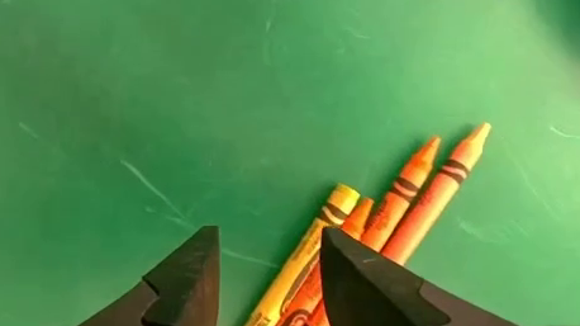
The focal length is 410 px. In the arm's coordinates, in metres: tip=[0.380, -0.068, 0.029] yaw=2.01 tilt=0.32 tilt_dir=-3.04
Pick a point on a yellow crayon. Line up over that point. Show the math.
Yellow crayon: pixel (338, 206)
Where the gripper would land: (260, 227)
Error right in the image ≈ 0.027 m
Error up in the image ≈ 0.007 m
Image right, in the arm's axes = (cos(yaw), sin(yaw)) = (cos(2.01), sin(2.01)) = (-0.425, 0.905)
Image up, in the arm's axes = (-sin(yaw), cos(yaw)) = (-0.905, -0.425)
Move = error right * image right + error up * image up = 0.027 * (-0.425, 0.905) + 0.007 * (-0.905, -0.425) = (-0.018, 0.021) m
Target = tip + move = (0.380, -0.068) + (-0.018, 0.021) = (0.362, -0.047) m
Distance to move = sqrt((-0.018)^2 + 0.021^2) = 0.028 m
Already lined up (within 0.02 m)? 0.028 >= 0.02, so no
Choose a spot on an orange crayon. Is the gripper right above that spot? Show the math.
Orange crayon: pixel (417, 222)
Where the gripper would land: (260, 227)
Error right in the image ≈ 0.057 m
Error up in the image ≈ 0.001 m
Image right, in the arm's axes = (cos(yaw), sin(yaw)) = (cos(2.01), sin(2.01)) = (-0.425, 0.905)
Image up, in the arm's axes = (-sin(yaw), cos(yaw)) = (-0.905, -0.425)
Move = error right * image right + error up * image up = 0.057 * (-0.425, 0.905) + 0.001 * (-0.905, -0.425) = (-0.025, 0.051) m
Target = tip + move = (0.380, -0.068) + (-0.025, 0.051) = (0.355, -0.017) m
Distance to move = sqrt((-0.025)^2 + 0.051^2) = 0.057 m
Lined up (within 0.02 m)? 0.057 >= 0.02, so no
